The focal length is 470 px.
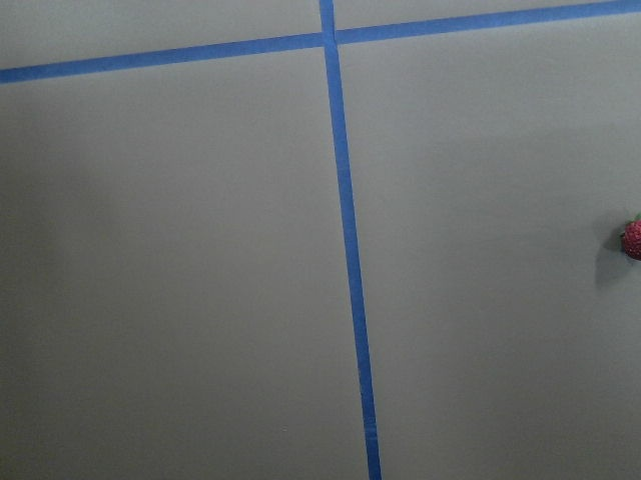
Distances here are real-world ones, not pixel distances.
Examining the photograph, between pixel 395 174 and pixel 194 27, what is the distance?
17.7 cm

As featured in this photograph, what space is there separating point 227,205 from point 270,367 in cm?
12.9

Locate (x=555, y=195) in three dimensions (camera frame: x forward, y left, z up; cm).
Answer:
(34.5, -17.4, 3.5)

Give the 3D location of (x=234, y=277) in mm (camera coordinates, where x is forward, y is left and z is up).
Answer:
(352, 65, -26)

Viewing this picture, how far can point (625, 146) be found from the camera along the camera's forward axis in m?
0.34

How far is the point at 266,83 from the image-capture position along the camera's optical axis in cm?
33.4

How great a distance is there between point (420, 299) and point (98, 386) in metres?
0.26

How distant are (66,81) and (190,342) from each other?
0.692 feet

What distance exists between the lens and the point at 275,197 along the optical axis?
0.34 m

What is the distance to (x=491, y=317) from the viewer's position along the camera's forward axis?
14.03 inches

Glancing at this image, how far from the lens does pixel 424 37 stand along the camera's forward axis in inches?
13.01

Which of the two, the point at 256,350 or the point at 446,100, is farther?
the point at 256,350

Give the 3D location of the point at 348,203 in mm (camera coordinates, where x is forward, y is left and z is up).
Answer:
(345, -20, 29)

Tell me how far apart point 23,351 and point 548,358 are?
15.97 inches

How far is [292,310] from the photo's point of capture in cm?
35.5

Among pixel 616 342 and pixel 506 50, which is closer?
pixel 506 50

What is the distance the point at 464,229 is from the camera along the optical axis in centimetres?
34.8

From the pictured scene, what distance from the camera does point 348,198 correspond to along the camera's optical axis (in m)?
0.34

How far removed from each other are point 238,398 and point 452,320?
176 mm

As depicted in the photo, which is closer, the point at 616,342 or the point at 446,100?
the point at 446,100

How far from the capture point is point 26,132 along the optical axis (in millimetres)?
337
